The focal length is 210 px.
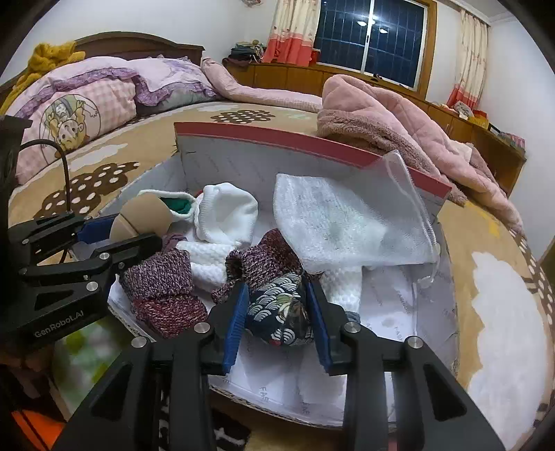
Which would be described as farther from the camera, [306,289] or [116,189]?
[116,189]

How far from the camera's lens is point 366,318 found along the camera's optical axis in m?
0.139

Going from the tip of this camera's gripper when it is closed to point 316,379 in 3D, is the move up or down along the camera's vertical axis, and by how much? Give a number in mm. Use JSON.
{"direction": "down", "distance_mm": 52}

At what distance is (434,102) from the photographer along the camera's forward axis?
1611mm

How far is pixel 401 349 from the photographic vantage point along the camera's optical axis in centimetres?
6.3

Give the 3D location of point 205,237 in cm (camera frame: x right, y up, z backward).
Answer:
(-5.3, -0.3, -15.2)

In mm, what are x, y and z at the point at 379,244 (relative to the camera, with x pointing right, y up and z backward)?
(68, -7, -131)

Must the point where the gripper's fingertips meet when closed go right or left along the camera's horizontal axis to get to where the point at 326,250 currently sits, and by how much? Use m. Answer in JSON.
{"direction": "right", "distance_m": 0.028}

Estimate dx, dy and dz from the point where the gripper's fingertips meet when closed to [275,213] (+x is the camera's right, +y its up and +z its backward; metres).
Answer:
(-0.002, 0.050, -0.010)

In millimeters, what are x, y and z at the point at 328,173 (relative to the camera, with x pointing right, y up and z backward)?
(43, 50, -170)

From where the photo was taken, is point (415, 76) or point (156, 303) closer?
point (156, 303)

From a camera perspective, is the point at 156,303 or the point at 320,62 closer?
the point at 156,303

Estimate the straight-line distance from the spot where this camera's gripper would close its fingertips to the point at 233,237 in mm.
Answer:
55

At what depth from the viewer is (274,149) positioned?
0.175 m

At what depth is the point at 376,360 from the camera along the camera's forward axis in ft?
0.183

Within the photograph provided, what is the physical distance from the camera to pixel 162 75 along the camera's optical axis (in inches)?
26.97

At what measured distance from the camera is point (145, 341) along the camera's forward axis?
2.42 inches

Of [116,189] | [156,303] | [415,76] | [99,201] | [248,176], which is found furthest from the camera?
[415,76]

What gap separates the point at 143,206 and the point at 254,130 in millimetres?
111

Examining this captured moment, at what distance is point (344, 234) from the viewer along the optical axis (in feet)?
0.441

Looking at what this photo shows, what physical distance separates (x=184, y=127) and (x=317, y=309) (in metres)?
0.214

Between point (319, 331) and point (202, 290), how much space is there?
3.50 inches

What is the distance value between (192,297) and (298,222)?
80 millimetres

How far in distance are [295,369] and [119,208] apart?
202 millimetres

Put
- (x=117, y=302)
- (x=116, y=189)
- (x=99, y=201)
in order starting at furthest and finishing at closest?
(x=116, y=189), (x=99, y=201), (x=117, y=302)

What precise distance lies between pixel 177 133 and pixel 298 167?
141mm

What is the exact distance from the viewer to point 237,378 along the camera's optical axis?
106mm
